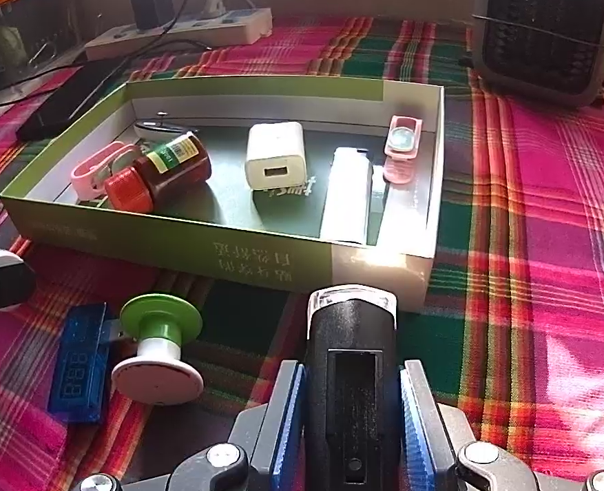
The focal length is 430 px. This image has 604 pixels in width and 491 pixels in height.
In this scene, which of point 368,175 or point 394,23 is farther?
point 394,23

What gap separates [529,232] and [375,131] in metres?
0.120

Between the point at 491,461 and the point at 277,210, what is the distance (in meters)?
0.172

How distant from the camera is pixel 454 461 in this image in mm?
73

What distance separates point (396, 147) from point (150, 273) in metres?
0.143

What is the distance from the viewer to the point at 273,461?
0.256 ft

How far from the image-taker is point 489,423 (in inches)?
5.28

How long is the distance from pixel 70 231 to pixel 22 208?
0.039 m

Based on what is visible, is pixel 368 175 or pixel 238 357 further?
pixel 368 175

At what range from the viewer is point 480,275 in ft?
0.598

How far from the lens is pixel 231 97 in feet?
0.947

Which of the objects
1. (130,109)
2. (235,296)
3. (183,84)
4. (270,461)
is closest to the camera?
(270,461)

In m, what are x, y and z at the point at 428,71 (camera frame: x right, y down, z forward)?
(0.109, -0.157, 0.346)

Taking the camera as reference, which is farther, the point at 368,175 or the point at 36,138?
the point at 36,138

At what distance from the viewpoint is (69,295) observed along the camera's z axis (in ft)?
0.652

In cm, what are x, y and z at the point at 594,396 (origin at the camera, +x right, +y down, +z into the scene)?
(11.5, 5.9, 13.1)

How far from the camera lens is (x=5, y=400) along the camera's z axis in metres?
0.157

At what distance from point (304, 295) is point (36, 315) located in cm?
14.5

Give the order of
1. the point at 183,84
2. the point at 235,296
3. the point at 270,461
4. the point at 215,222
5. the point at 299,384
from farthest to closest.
the point at 183,84
the point at 215,222
the point at 235,296
the point at 299,384
the point at 270,461

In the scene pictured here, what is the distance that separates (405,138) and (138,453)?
0.656 feet

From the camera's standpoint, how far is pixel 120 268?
0.207 metres

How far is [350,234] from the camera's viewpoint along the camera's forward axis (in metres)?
0.191

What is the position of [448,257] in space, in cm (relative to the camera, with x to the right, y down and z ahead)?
(6.9, 0.5, 19.2)
